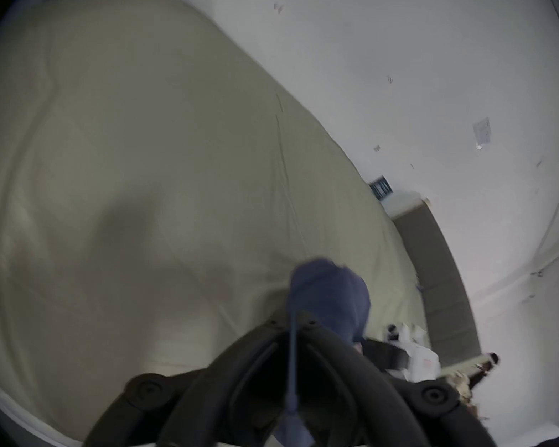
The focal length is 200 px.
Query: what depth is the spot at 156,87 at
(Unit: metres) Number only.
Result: 0.210
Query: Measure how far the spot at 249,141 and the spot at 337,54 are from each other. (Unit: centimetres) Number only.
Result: 85.2
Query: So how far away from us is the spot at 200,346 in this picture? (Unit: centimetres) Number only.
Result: 13.5
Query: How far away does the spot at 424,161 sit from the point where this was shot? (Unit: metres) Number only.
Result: 1.086
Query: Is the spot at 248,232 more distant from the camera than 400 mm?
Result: No
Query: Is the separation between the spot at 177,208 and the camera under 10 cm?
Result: No
